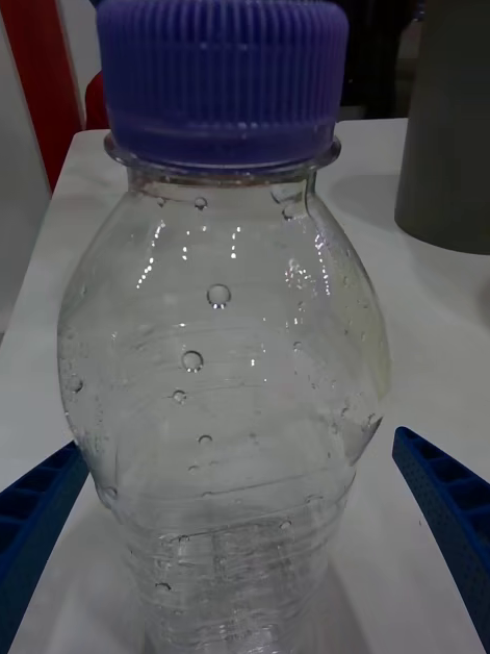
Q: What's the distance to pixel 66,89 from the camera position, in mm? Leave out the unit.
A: 1422
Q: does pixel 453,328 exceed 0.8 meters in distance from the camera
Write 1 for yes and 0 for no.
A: 0
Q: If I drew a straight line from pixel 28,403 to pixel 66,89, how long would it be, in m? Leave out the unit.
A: 1.543
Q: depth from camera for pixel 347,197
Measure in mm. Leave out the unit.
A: 580
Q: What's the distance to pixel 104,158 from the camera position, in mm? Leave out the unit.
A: 699
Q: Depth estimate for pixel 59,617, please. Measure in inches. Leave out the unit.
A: 6.7
